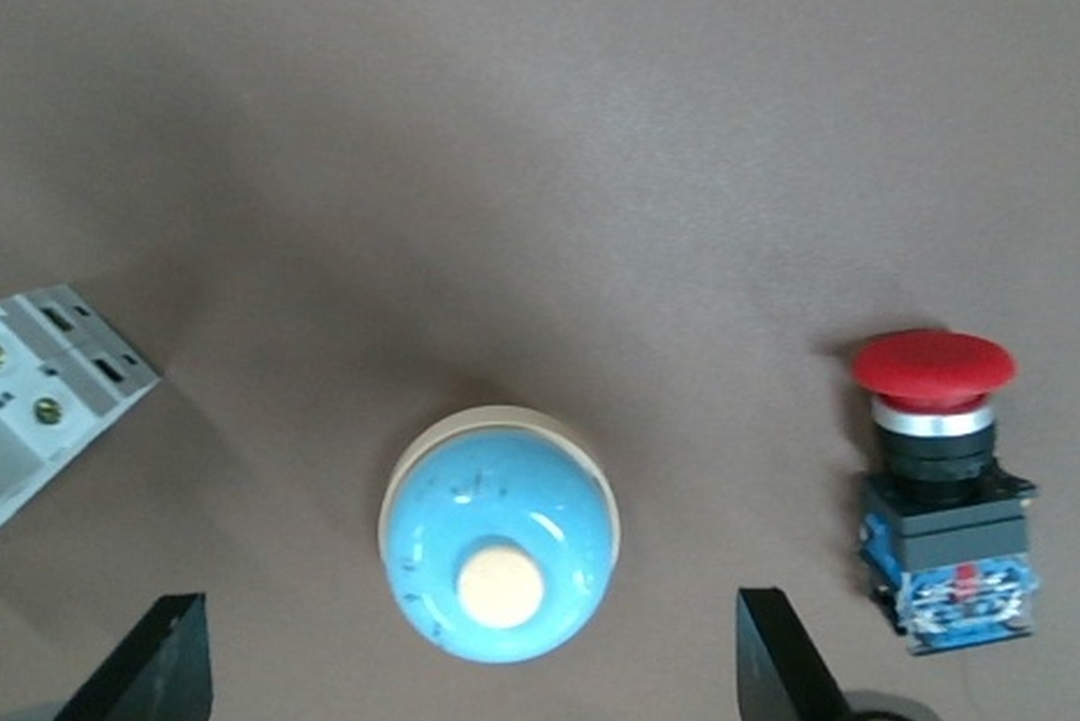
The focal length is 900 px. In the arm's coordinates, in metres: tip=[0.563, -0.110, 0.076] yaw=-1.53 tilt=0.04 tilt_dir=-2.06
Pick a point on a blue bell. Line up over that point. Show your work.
Blue bell: at (499, 532)
Spot straight below the gripper: (477, 503)
Gap right in the image: about 0.006 m
Gap up in the image: about -0.006 m
Image right, in the arm's axes = (cos(yaw), sin(yaw)) = (cos(-1.53), sin(-1.53)) = (0.041, -0.999)
Image up, in the arm's axes = (-sin(yaw), cos(yaw)) = (0.999, 0.041)
Move = gap right * image right + gap up * image up = 0.006 * (0.041, -0.999) + (-0.006) * (0.999, 0.041) = (-0.006, -0.006) m
Target = tip + move = (0.563, -0.110) + (-0.006, -0.006) = (0.557, -0.116) m
Distance to move = sqrt((-0.006)^2 + (-0.006)^2) = 0.008 m
Lined up before moving (within 0.02 m)? 0.008 < 0.02, so yes
